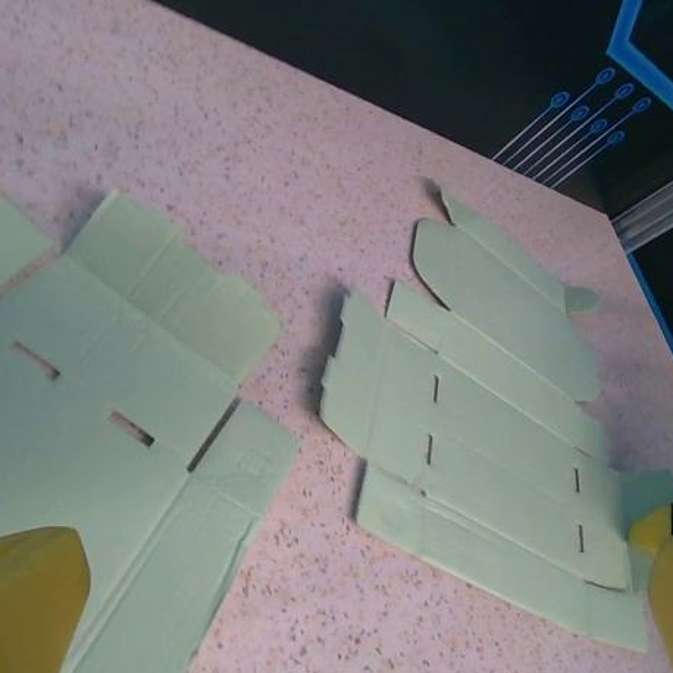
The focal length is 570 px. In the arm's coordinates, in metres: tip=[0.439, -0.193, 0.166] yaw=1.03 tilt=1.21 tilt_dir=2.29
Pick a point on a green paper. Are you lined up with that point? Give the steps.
Green paper: at (9, 396)
Where the gripper would land if it went straight down: (88, 658)
Error right in the picture ≈ -0.053 m
Error up in the picture ≈ 0.082 m
Picture right, in the arm's axes = (cos(yaw), sin(yaw)) = (cos(1.03), sin(1.03)) = (0.515, 0.857)
Picture up, in the arm's axes = (-sin(yaw), cos(yaw)) = (-0.857, 0.515)
Move = error right × picture right + error up × picture up = -0.053 × (0.515, 0.857) + 0.082 × (-0.857, 0.515) = (-0.098, -0.003) m
Goal = tip + move = (0.439, -0.193) + (-0.098, -0.003) = (0.341, -0.196) m
Distance to move = √((-0.098)² + (-0.003)²) = 0.098 m
Lined up (within 0.02 m)? 0.098 ≥ 0.02, so no
